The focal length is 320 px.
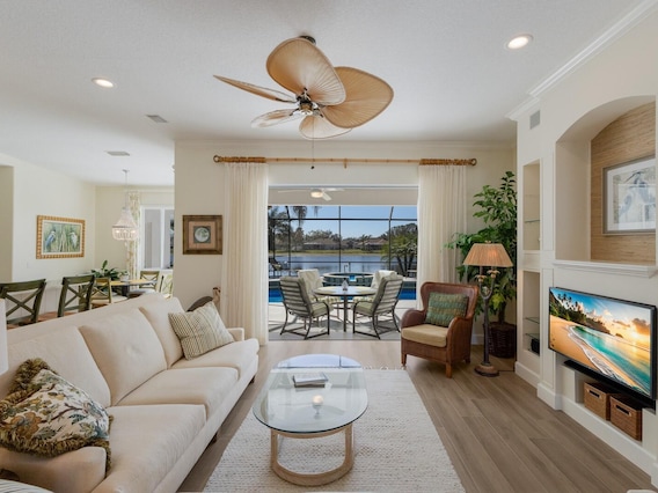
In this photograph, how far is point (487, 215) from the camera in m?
4.32

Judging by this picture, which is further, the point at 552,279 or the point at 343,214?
the point at 343,214

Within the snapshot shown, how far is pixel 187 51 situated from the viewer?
2588 mm

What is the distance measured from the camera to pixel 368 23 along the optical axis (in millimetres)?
2200

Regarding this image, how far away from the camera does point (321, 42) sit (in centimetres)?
242

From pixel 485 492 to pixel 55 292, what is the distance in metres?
5.89

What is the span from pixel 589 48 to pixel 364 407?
3146 mm

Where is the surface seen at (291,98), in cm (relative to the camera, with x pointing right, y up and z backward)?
(-26, 106, -231)

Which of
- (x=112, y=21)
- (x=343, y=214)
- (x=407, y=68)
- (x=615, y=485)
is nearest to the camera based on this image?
(x=615, y=485)

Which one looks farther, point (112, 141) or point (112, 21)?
point (112, 141)

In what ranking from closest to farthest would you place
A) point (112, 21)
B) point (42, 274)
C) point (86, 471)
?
1. point (86, 471)
2. point (112, 21)
3. point (42, 274)

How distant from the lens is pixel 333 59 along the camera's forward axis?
104 inches

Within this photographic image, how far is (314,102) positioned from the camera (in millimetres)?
2127

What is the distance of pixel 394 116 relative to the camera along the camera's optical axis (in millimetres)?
3762

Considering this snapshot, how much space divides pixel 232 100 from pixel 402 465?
363cm

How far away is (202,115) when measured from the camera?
12.7ft

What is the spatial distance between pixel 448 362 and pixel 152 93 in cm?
422

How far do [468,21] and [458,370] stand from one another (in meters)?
3.41

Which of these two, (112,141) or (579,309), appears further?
(112,141)

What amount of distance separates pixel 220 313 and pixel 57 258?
4567mm

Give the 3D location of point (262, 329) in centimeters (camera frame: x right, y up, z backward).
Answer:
(-96, -121, -472)

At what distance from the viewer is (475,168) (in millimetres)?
4699

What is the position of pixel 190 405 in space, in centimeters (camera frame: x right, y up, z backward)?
(-86, -99, -203)
